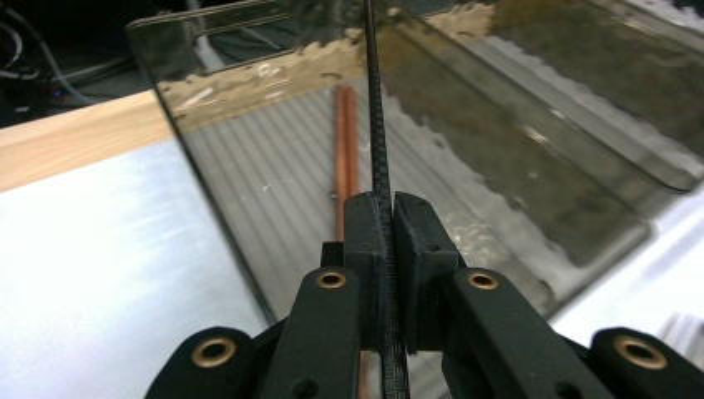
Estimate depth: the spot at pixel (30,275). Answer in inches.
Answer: 7.8 inches
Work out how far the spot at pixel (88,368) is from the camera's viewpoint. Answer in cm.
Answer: 17.3 centimetres
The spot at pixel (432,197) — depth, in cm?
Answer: 24.9 centimetres
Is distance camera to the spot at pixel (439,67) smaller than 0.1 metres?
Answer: no
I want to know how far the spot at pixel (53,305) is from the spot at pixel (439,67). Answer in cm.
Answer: 25.5 centimetres
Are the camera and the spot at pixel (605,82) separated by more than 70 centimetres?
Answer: no
